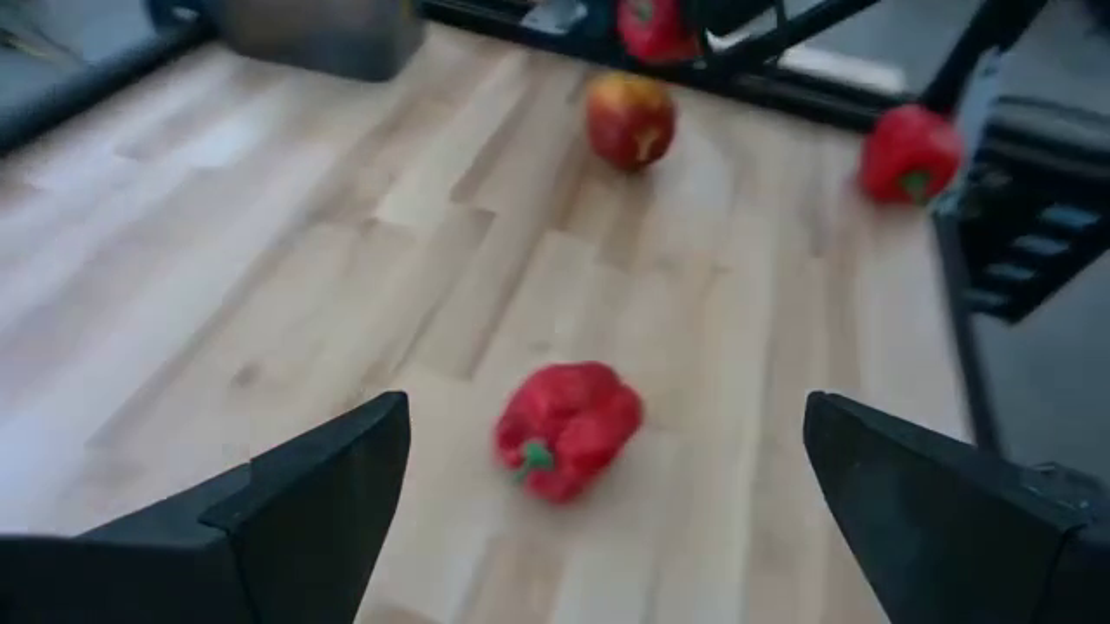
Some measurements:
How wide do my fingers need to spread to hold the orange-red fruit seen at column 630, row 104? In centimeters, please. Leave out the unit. 7.3
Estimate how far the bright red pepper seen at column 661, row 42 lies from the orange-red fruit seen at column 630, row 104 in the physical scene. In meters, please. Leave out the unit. 0.060
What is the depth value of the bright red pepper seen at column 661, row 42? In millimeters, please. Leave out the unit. 464
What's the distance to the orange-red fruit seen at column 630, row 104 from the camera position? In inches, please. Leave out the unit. 18.1
